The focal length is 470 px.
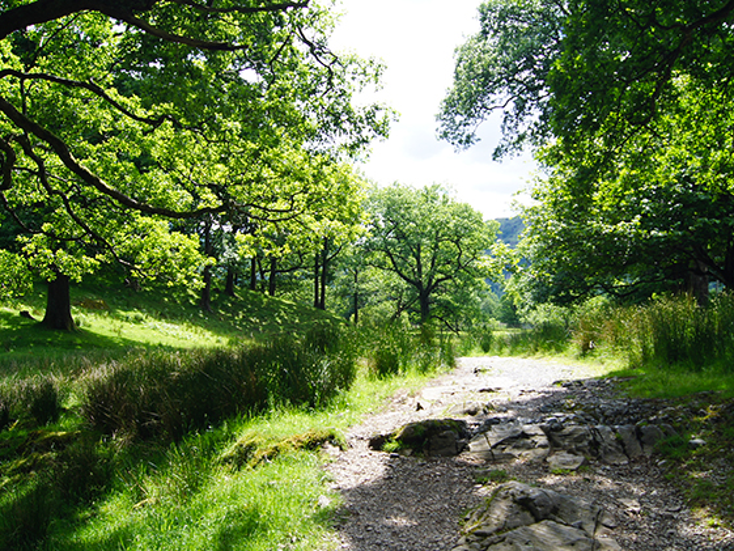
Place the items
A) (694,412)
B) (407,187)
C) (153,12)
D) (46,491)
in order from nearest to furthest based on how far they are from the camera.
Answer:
1. (694,412)
2. (46,491)
3. (153,12)
4. (407,187)

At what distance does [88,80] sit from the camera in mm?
10105

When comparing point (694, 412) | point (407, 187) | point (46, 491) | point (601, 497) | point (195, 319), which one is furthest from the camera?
point (407, 187)

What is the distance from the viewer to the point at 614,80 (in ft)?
21.5

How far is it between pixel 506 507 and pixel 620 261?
31.9 feet

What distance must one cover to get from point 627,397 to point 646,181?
25.5ft

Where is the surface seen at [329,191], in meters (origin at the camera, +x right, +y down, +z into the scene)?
(-1.20, -2.76, 15.81)

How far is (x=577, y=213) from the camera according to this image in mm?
12423

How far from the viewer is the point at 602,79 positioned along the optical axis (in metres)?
6.49

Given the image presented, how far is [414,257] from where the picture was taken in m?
36.6

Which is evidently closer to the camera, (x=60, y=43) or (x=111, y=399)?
(x=111, y=399)

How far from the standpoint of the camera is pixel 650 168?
9250 mm

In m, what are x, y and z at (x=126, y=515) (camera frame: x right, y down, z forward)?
(-2.25, 2.26, 4.70)

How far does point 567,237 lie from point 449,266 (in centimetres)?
2483

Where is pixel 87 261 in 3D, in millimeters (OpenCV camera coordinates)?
(-7334, -381, 13281)

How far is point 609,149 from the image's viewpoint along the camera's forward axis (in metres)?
8.11

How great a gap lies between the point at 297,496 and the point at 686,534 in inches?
117

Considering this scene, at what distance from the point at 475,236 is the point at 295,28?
27.9 meters

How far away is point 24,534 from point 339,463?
2857 millimetres

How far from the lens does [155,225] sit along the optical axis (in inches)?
548

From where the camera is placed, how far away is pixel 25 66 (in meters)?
10.2

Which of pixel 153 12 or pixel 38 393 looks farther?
pixel 38 393

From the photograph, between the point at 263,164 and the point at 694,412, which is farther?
the point at 263,164
